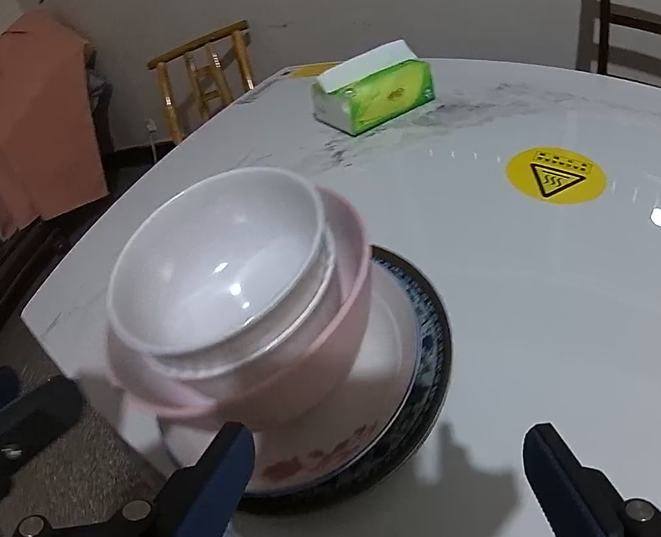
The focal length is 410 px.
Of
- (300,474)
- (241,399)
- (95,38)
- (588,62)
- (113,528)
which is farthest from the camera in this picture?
(95,38)

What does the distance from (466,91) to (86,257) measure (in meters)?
0.569

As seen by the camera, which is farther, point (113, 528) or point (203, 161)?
point (203, 161)

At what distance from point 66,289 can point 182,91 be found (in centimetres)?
145.0

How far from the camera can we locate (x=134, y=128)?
7.119ft

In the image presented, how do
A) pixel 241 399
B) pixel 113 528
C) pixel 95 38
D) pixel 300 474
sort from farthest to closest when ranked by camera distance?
1. pixel 95 38
2. pixel 300 474
3. pixel 241 399
4. pixel 113 528

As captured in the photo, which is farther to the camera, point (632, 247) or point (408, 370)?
point (632, 247)

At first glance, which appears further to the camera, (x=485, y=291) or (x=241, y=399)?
(x=485, y=291)

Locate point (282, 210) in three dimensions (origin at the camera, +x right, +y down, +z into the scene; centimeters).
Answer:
(-2.6, -3.2, 21.8)

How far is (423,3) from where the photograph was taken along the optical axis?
1011mm

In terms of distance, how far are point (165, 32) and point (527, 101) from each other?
67.88 inches

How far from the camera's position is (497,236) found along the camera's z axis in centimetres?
29.9

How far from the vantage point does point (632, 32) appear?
74.0 cm

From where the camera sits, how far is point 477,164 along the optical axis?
374 mm

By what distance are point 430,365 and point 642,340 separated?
144 millimetres

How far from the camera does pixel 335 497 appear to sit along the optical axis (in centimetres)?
17.4

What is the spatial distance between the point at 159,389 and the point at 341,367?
0.087 meters

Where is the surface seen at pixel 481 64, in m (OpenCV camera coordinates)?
(0.231, -0.339, 0.571)

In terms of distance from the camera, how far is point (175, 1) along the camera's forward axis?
54.38 inches

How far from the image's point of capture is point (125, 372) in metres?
0.176

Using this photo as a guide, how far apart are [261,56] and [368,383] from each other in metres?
1.522

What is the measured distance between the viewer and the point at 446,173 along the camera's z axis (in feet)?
1.234

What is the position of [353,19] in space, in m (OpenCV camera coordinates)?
(0.047, -0.817, 1.155)
